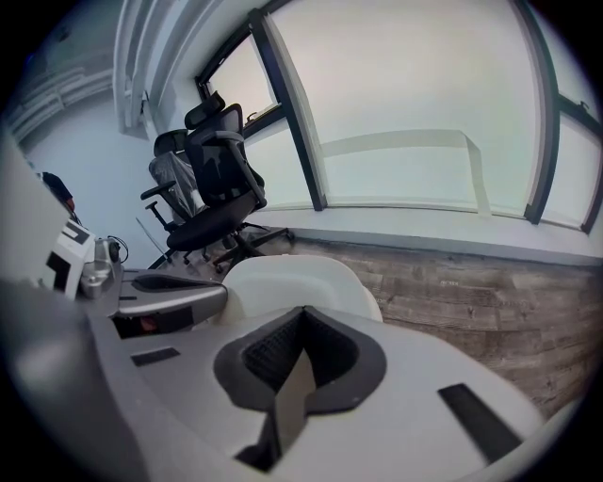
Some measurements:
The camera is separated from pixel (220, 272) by thirty-nine inches.
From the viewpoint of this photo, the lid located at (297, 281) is five inches away.
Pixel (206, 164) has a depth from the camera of thirty-one inches.
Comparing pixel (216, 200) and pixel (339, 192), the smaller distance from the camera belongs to pixel (216, 200).
